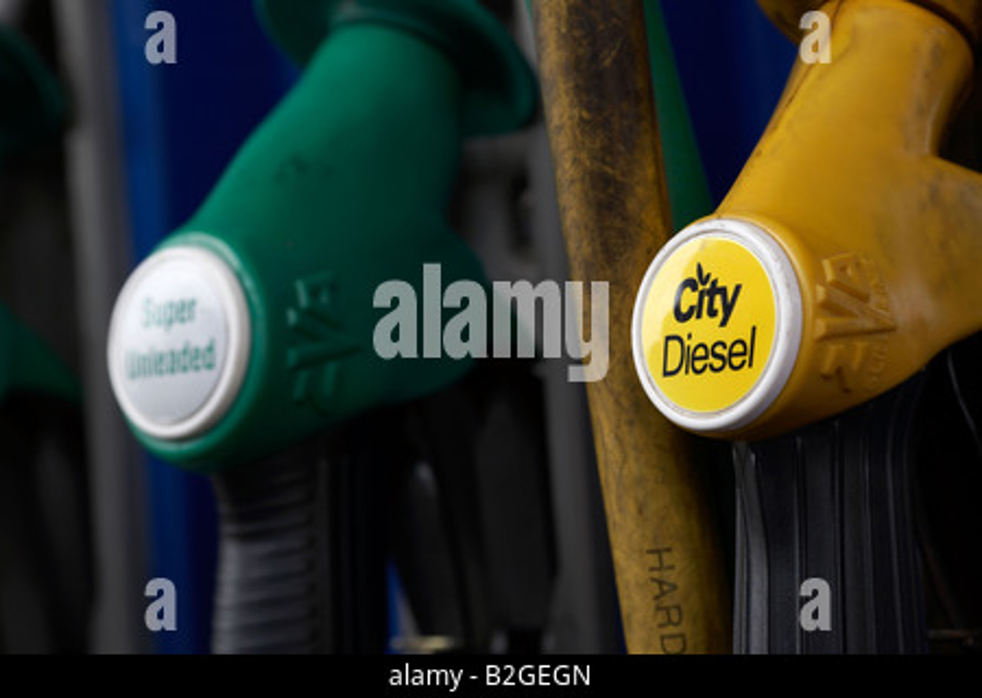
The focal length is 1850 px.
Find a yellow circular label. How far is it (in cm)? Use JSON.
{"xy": [708, 323], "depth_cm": 49.5}
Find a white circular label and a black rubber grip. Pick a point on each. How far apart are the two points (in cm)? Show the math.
White circular label: at (177, 343), depth ~ 58.8 cm
Black rubber grip: at (832, 535), depth ~ 50.6 cm
Gap across the image ~ 20.0 cm
Depth gap = 58.8 - 50.6 = 8.2 cm
Straight-line distance = sqrt(gap across the image**2 + depth gap**2) = sqrt(20.0**2 + 8.2**2) = 21.6 cm
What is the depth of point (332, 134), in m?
0.626
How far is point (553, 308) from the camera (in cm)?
64.0
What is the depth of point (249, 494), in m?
0.622
